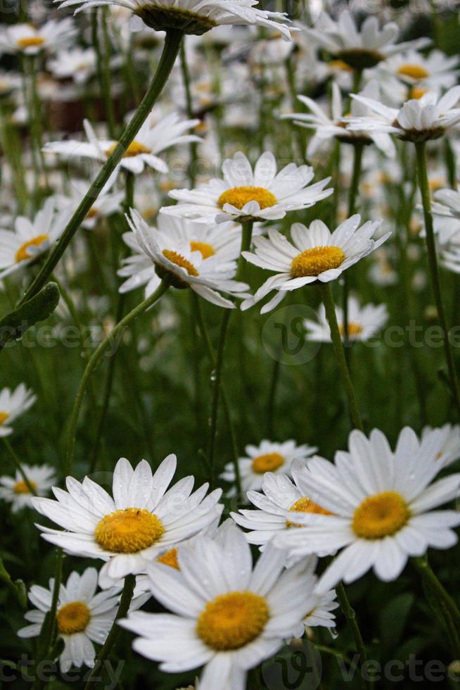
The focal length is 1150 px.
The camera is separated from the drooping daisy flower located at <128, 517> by 14.8in.
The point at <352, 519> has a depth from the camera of 13.4in.
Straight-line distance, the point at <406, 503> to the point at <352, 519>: 0.7in.
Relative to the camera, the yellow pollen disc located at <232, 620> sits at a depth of 12.8in.
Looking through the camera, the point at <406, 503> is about 13.3in away.
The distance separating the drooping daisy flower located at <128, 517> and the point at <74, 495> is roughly 0.9in.
